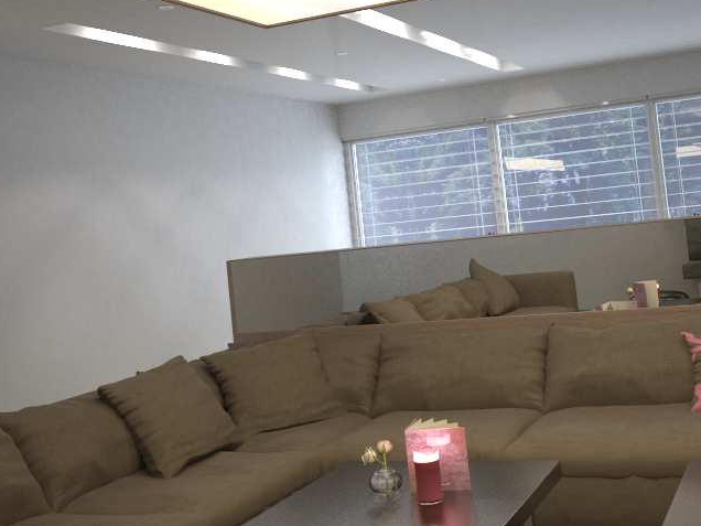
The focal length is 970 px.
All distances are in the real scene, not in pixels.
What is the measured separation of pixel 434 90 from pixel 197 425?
7950mm

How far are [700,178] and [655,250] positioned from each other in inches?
257

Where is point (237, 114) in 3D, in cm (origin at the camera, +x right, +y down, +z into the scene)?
(-108, -143, 935)

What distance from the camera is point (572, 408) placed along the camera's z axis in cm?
341

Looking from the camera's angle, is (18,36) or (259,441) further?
(18,36)

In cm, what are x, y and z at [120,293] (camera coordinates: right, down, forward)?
(-176, 22, 771)

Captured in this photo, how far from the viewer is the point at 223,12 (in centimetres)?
343

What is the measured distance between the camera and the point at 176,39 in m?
6.70

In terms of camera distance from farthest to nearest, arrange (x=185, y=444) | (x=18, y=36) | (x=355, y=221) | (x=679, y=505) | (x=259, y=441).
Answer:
(x=355, y=221), (x=18, y=36), (x=259, y=441), (x=185, y=444), (x=679, y=505)

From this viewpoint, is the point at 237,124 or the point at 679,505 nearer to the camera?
the point at 679,505

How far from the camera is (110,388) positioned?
3217 mm

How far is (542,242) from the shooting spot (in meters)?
3.78

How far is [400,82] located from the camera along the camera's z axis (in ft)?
32.2

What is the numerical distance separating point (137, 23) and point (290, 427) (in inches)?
135

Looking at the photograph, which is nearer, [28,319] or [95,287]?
[28,319]

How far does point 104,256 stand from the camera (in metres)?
7.56

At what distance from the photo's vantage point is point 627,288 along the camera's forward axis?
3.65 metres

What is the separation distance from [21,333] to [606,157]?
6.14 metres

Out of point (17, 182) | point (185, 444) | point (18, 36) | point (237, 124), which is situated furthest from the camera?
point (237, 124)

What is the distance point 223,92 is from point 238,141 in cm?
50

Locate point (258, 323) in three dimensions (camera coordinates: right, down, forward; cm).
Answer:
(-40, 26, 437)

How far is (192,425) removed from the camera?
10.8 feet

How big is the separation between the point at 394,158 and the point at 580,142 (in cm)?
218
